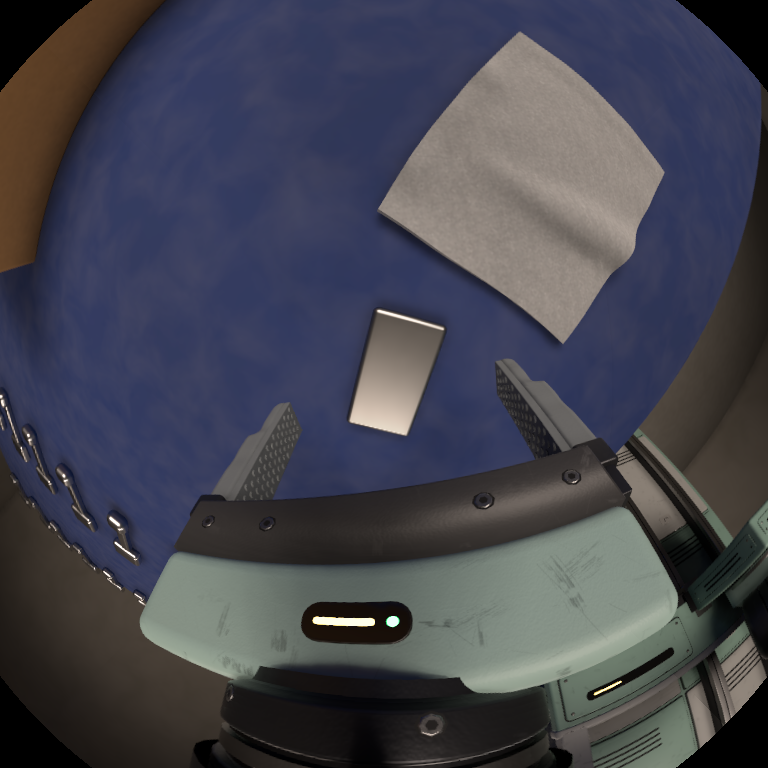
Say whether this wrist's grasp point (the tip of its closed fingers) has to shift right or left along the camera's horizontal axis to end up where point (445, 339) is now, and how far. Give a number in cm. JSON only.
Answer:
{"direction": "right", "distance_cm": 3.7}

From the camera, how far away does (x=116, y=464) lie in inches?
10.79

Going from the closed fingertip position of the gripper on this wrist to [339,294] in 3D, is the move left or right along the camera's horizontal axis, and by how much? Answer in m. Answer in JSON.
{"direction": "left", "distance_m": 0.033}

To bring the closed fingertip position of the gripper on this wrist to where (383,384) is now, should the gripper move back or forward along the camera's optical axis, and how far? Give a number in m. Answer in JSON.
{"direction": "forward", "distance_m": 0.046}

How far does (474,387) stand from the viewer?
20.7 cm

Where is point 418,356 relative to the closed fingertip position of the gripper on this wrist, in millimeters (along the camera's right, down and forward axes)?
(18, -26, 37)

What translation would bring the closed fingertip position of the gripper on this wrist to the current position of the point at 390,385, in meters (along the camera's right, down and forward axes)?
(0.000, -0.007, 0.047)

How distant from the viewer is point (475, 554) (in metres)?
0.044

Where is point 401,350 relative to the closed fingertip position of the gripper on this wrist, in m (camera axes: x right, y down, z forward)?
(0.007, -0.029, 0.035)

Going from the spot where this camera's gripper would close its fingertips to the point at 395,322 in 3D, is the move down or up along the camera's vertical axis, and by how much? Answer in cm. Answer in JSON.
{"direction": "up", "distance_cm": 4.6}

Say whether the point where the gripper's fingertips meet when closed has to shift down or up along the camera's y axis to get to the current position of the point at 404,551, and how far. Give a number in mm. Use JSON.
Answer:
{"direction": "down", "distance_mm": 24}

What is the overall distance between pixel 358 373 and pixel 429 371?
48 millimetres

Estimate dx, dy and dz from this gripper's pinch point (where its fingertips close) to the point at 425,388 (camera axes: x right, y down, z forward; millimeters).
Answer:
(24, -4, 48)

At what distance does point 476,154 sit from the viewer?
0.133m

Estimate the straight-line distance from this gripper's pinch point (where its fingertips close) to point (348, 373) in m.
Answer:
0.062

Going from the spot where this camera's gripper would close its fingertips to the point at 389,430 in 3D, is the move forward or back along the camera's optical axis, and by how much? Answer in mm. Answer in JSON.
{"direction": "forward", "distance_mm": 63}

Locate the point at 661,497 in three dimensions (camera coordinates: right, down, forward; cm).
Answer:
(60.8, 24.9, 39.4)

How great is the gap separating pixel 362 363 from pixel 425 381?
44mm

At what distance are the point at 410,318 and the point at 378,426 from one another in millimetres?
83

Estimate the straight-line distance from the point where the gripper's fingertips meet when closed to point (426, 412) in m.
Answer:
0.072
